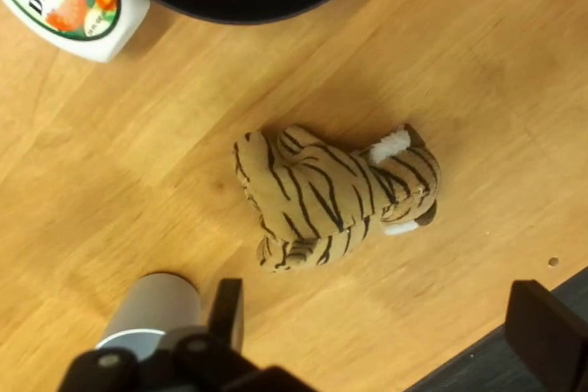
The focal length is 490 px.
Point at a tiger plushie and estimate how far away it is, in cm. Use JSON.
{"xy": [320, 188], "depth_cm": 28.0}
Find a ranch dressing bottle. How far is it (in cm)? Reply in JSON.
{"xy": [87, 25], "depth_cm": 25.5}
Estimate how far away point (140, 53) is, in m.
0.302
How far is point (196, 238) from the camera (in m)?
0.368
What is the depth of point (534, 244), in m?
0.390
